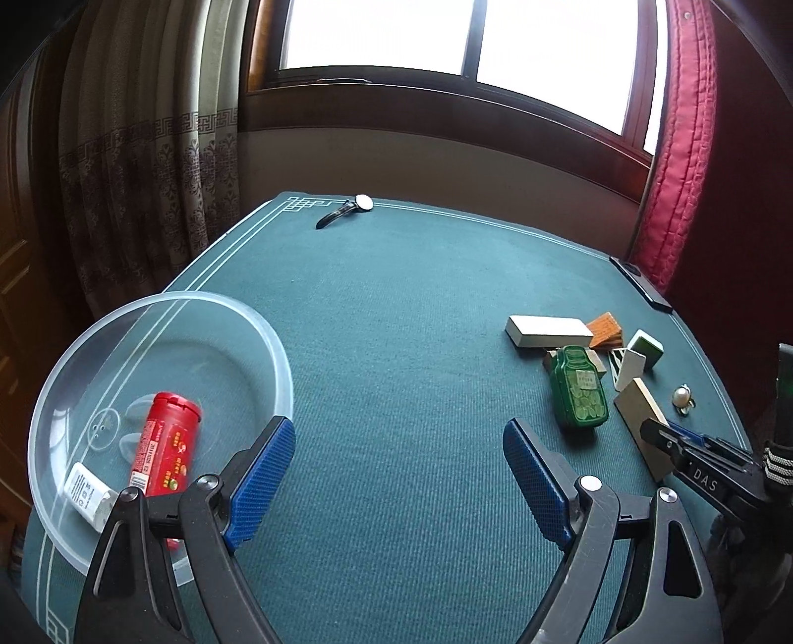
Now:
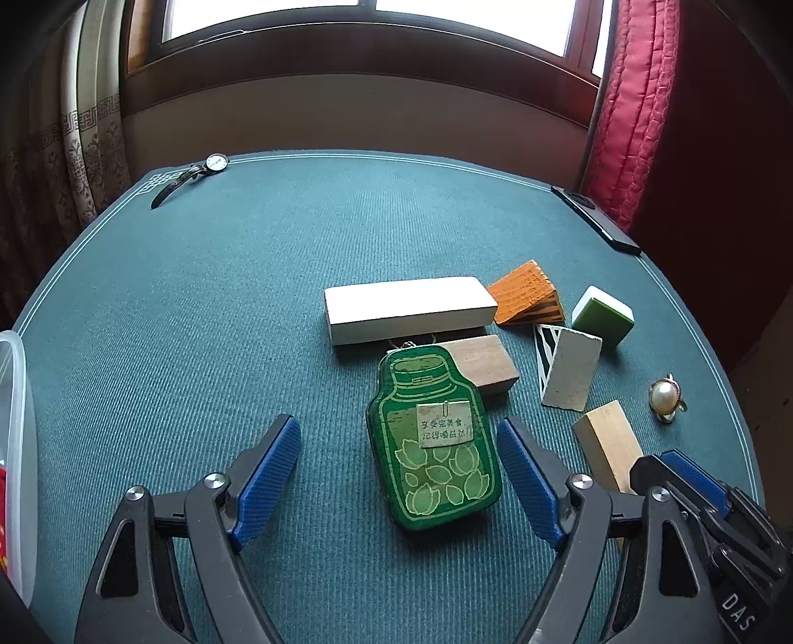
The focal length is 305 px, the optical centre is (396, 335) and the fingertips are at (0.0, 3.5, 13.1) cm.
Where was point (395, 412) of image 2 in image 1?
[569, 372]
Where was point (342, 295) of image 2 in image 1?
[520, 320]
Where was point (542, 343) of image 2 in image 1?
[614, 358]
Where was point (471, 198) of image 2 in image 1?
[560, 266]
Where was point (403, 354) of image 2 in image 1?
[568, 348]
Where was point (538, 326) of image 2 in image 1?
[610, 349]
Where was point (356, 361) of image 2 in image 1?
[528, 357]
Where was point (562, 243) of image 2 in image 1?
[620, 302]
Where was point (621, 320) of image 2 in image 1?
[656, 350]
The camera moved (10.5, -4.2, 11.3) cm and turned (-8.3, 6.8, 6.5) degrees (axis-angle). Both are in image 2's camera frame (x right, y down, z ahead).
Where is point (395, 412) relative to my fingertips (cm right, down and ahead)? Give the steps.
Same point in image 1: (569, 372)
Lens distortion: too large to triangulate
Depth ≈ 10.1 cm
Right of the camera = (x - centre x) · depth / focal length = (395 - 396) · 10.1 / 305 = 0.0 cm
Down from the camera = (y - centre y) · depth / focal length = (412 - 335) · 10.1 / 305 = 2.5 cm
Offset = (right, down, depth) - fingertips = (0.0, 2.5, 10.1) - (0.0, 3.5, 13.1) = (0.0, -1.0, -3.0) cm
If I closed now, would that point be between the fingertips? maybe
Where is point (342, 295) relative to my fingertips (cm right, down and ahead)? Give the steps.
Same point in image 1: (520, 320)
Lens distortion: too large to triangulate
Depth ≈ 15.4 cm
Right of the camera = (x - centre x) · depth / focal length = (342 - 396) · 15.4 / 305 = -2.7 cm
Down from the camera = (y - centre y) · depth / focal length = (295 - 335) · 15.4 / 305 = -2.0 cm
Offset = (right, down, depth) - fingertips = (-2.7, -2.0, 15.4) - (0.0, 3.5, 13.1) = (-2.7, -5.5, 2.3) cm
If I closed now, would that point be between the fingertips? no
